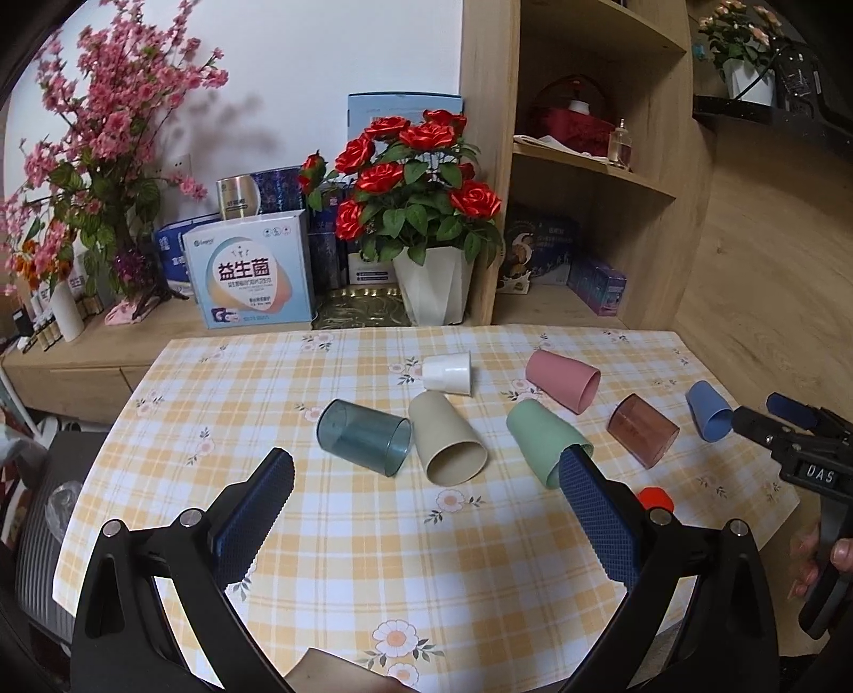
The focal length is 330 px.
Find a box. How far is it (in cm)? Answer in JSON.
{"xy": [250, 268], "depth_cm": 59.2}
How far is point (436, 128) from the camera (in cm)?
37.8
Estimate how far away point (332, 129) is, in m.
0.678
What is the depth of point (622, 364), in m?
0.559
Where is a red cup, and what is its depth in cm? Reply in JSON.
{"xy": [570, 381], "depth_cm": 42.8}
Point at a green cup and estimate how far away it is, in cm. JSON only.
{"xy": [537, 429], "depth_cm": 35.4}
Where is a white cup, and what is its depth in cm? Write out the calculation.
Position in the image: (445, 373)
Edges: (422, 374), (471, 374)
Size in pixels = 471 - 422 = 49 px
True size ≈ 6.7 cm
Depth = focal length · true size / size in pixels = 330 · 6.7 / 49 = 45.1 cm
